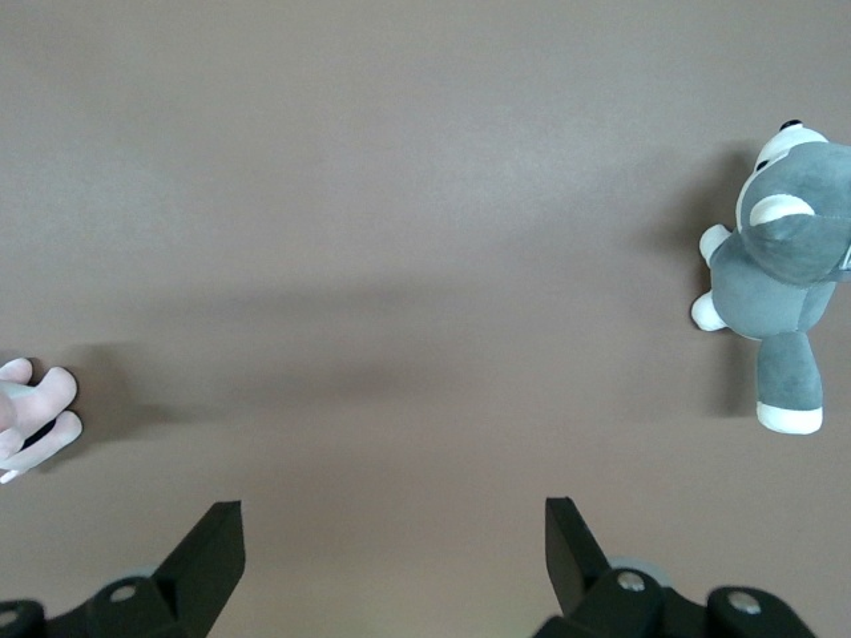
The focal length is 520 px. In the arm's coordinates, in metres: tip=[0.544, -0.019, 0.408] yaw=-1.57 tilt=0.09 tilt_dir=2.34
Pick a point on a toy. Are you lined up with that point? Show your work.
Toy: pixel (778, 266)
Where the gripper would land: (438, 309)
Offset right in the image ~ 0.290 m
Offset up in the image ~ 0.056 m
Image right, in the arm's axes = (cos(yaw), sin(yaw)) = (cos(-1.57), sin(-1.57)) = (0.001, -1.000)
Image up, in the arm's axes = (-sin(yaw), cos(yaw)) = (1.000, 0.001)
Move = offset right * image right + offset up * image up = 0.290 * (0.001, -1.000) + 0.056 * (1.000, 0.001) = (0.056, -0.290) m
Goal = tip + move = (0.544, -0.019) + (0.056, -0.290) = (0.600, -0.309) m
Distance to move = sqrt(0.056**2 + (-0.290)**2) = 0.295 m
Lined up (within 0.02 m)? 0.295 >= 0.02, so no
